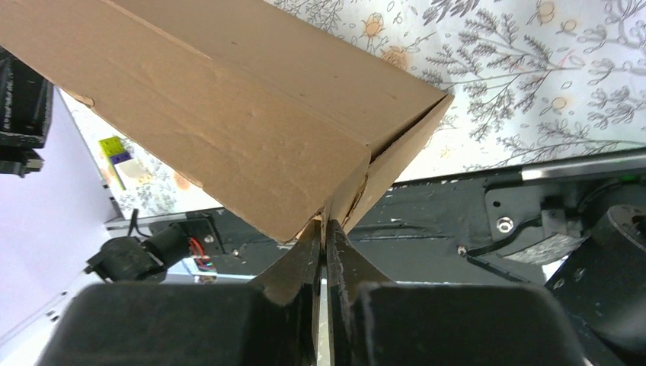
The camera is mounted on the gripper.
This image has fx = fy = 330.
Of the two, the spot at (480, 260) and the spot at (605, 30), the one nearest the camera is the spot at (605, 30).
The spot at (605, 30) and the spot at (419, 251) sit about 242 millimeters from each other.
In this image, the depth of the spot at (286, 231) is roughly 125 millimeters.
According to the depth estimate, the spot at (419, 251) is 362 millimeters from the camera.
